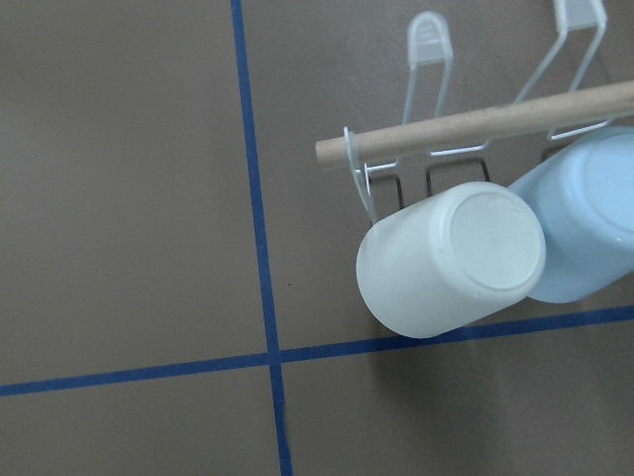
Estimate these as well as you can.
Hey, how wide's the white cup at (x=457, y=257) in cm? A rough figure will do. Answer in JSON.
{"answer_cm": 6}
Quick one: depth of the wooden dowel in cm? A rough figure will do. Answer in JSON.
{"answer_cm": 18}
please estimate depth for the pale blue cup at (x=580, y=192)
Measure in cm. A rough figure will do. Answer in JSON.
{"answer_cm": 19}
